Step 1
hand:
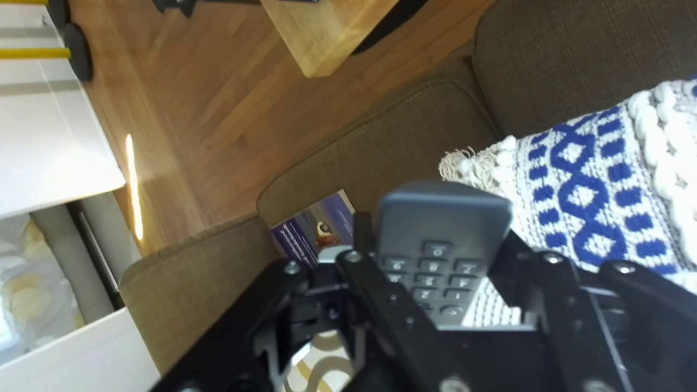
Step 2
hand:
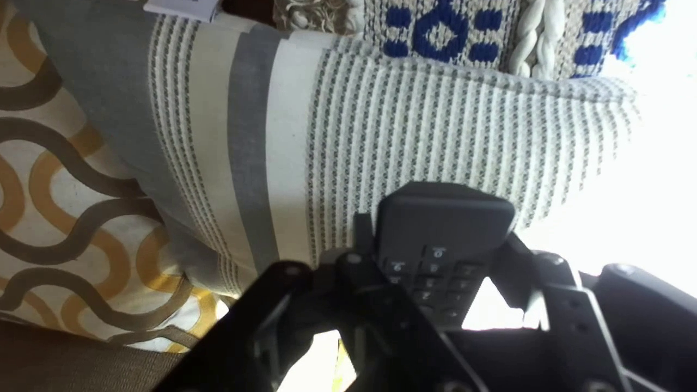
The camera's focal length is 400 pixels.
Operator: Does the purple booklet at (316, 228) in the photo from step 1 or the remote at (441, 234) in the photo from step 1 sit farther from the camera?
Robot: the purple booklet
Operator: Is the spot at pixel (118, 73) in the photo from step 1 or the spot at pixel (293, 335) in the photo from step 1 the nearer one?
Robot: the spot at pixel (293, 335) in the photo from step 1
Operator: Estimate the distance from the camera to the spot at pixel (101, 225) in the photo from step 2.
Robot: ~43.4 centimetres
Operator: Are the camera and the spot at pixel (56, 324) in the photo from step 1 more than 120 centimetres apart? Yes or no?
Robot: yes
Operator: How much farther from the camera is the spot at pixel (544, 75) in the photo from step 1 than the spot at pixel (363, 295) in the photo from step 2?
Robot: 34.9 centimetres
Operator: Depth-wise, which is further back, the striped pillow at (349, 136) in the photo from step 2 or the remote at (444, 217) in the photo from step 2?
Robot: the striped pillow
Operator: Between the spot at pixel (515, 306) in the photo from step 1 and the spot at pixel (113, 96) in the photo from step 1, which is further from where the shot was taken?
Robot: the spot at pixel (113, 96) in the photo from step 1
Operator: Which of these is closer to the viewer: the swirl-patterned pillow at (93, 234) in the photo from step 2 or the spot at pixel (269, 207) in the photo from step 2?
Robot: the spot at pixel (269, 207) in the photo from step 2
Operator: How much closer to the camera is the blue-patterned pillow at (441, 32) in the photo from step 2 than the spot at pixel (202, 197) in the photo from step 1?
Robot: 178.4 centimetres
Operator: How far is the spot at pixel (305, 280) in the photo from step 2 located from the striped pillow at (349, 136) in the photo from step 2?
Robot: ~11.6 centimetres
